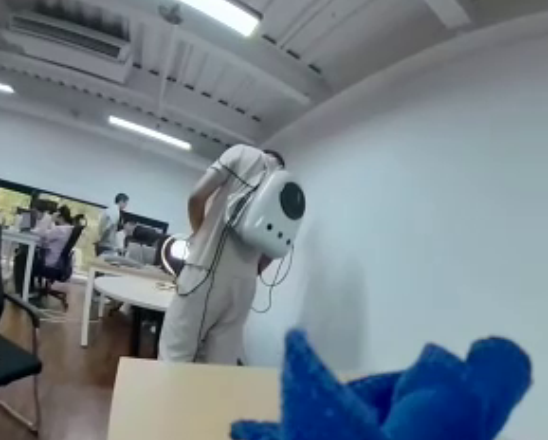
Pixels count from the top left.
- Report the depth value at the spot at pixel [512, 91]. Give it in feet. A rough figure will do. Number only.
= 3
- what depth is the spot at pixel [270, 310] at
Give it in feet. A rough figure will do. Number only.
= 8
- I want to know how far the spot at pixel [313, 177] is from the camera. Give it in feet. A rough figure will do. Number only.
= 8
